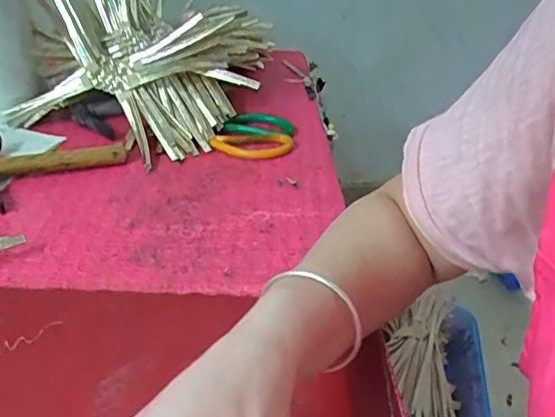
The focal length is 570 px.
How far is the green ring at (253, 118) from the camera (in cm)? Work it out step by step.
Opposite edges: (223, 124), (295, 127)
Actual size ≈ 8.9 cm
Size in pixels = sqrt((295 - 223)^2 + (127 - 124)^2) = 72 px
Distance from the camera = focal length * actual size / size in pixels = 570 * 8.9 / 72 = 70.5 cm
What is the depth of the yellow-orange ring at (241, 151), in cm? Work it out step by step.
Opposite edges: (211, 146), (294, 142)
Actual size ≈ 9.6 cm
Size in pixels = sqrt((294 - 211)^2 + (146 - 142)^2) = 83 px
Distance from the camera = focal length * actual size / size in pixels = 570 * 9.6 / 83 = 65.9 cm
